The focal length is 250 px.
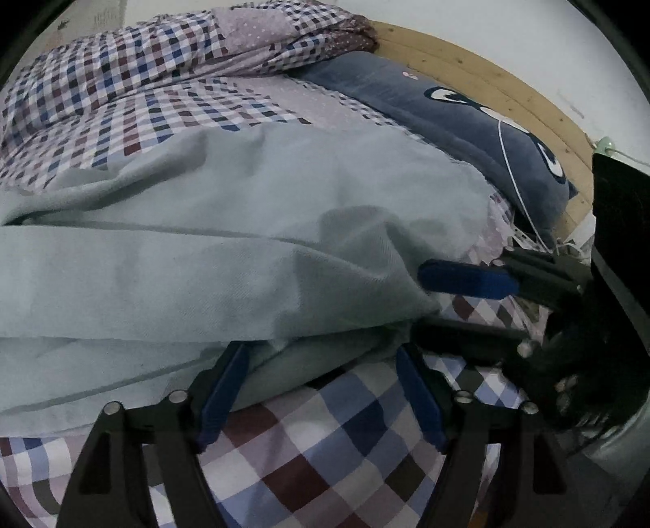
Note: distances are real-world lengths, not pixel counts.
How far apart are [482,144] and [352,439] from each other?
653 millimetres

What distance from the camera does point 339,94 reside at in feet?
2.162

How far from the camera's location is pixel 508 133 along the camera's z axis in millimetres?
395

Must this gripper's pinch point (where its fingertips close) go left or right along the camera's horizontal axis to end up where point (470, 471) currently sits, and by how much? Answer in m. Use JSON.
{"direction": "right", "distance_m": 0.040}

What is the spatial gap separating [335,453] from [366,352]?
0.217 feet

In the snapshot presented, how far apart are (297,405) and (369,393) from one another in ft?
0.150

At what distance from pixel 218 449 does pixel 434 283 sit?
150 mm

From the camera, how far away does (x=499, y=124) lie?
16.07 inches

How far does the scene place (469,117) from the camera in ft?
1.491

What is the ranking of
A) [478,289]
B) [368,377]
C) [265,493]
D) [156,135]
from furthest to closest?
[156,135], [368,377], [478,289], [265,493]

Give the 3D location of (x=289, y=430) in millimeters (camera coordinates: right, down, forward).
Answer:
(-16, 80, 116)

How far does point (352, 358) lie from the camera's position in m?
0.145

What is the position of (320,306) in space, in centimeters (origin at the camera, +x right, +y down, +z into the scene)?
(0.1, 1.3, 12.5)

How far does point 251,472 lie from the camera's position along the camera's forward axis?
0.097 metres

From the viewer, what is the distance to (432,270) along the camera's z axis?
5.29 inches

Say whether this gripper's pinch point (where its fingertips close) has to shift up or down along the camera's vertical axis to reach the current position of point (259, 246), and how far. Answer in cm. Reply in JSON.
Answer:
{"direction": "up", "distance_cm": 5.2}

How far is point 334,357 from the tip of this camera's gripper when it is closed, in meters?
0.016

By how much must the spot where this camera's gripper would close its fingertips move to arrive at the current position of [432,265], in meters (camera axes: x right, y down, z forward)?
(0.066, -0.043, 0.004)

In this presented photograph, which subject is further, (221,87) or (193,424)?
(221,87)

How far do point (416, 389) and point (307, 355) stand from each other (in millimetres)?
64

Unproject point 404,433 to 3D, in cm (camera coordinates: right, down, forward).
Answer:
(5.5, 9.9, 13.4)

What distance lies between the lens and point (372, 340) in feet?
0.494

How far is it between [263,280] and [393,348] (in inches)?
3.75

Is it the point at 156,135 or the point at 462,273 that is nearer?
the point at 462,273

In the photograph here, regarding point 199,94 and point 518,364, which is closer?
point 518,364

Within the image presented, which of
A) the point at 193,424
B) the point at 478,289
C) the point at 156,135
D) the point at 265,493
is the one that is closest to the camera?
the point at 193,424

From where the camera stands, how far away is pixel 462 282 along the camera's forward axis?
4.99 inches
